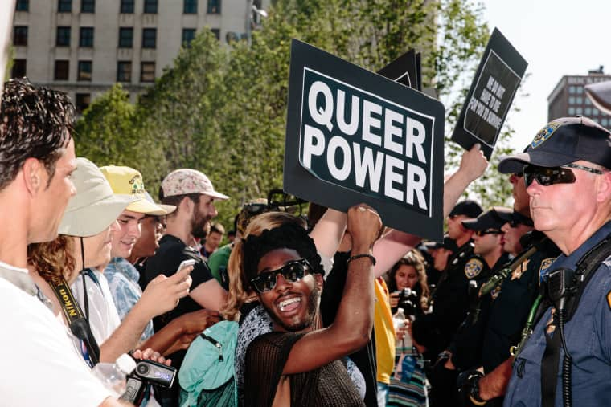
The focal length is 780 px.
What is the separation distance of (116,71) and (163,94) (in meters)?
28.4

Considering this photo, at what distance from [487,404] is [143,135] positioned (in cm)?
4732

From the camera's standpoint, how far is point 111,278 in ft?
14.0

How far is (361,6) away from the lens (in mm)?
20891

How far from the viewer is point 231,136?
30938mm

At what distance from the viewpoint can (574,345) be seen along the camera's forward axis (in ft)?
8.46

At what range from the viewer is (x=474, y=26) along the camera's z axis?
19609 mm

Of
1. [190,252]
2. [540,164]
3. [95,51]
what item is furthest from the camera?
[95,51]

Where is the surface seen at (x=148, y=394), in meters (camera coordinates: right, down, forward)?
(-0.69, 0.84, 3.40)

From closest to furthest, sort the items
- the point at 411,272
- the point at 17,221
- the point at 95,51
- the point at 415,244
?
the point at 17,221, the point at 415,244, the point at 411,272, the point at 95,51

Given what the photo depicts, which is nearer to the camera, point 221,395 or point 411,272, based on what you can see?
point 221,395

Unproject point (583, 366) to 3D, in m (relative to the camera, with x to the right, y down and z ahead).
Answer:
(0.92, 0.54, 2.57)

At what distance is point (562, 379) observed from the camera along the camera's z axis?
2.59m

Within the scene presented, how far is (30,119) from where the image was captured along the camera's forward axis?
6.33 feet

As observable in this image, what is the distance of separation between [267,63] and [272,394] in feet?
76.1

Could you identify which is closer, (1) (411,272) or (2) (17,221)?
(2) (17,221)

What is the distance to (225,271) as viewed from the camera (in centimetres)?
487

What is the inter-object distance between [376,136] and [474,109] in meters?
0.87

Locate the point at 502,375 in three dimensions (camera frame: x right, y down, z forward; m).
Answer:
(0.92, 0.80, 3.63)

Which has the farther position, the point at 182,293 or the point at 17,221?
the point at 182,293

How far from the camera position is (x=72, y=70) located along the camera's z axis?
75.4m

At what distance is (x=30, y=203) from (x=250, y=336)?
1.54 metres

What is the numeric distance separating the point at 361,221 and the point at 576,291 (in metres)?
0.88
